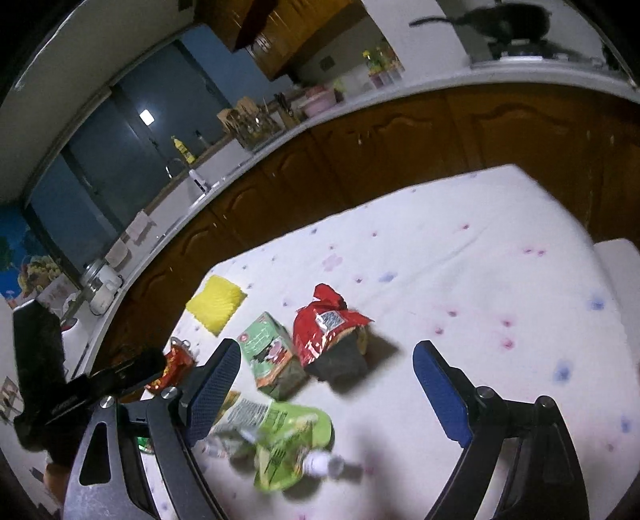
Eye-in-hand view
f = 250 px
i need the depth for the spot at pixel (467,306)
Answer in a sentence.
The depth at the spot at pixel (467,306) is 17.1 centimetres.

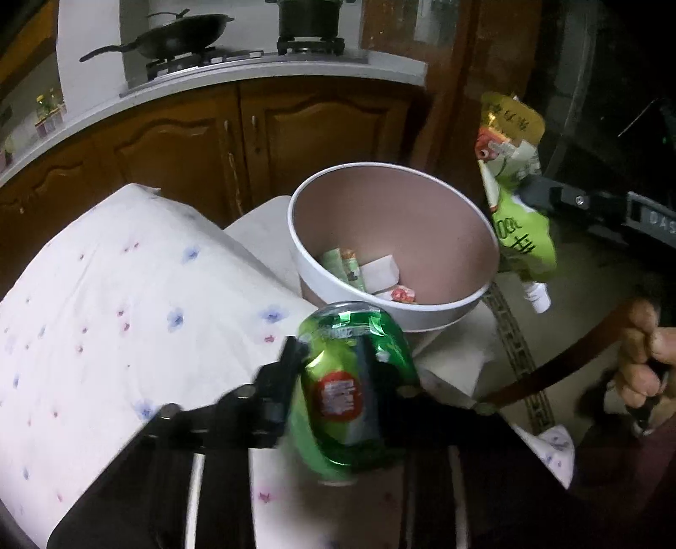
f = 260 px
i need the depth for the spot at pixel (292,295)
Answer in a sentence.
The depth at the spot at pixel (292,295) is 19.7 centimetres.

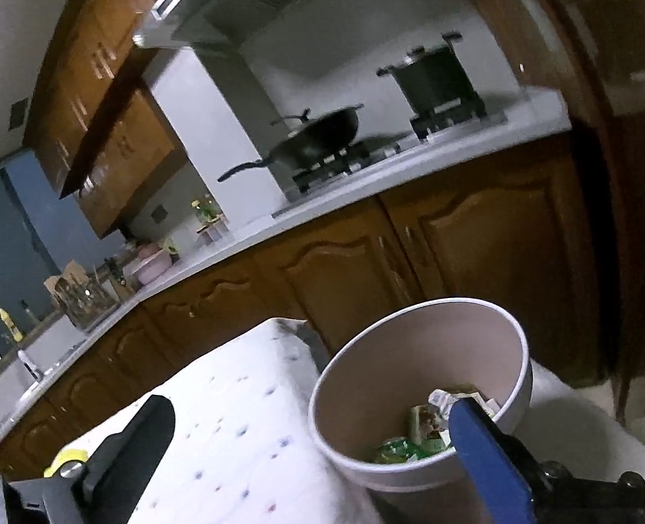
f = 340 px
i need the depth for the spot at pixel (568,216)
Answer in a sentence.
The depth at the spot at pixel (568,216) is 56.1 centimetres.

